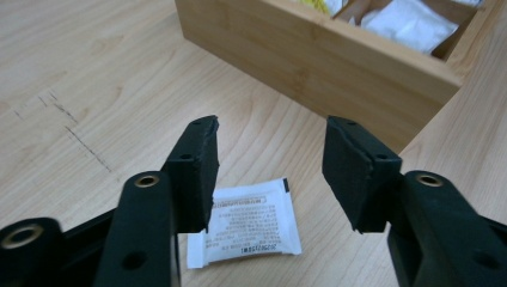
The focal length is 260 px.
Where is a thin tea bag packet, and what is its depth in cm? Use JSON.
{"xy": [252, 230], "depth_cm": 16.2}
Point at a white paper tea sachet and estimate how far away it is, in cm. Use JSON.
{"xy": [407, 23], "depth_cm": 16.3}
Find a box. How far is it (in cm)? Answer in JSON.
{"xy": [360, 79], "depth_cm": 16.5}
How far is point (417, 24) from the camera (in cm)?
16.2
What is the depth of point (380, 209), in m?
0.08
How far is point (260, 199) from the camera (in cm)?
17.3
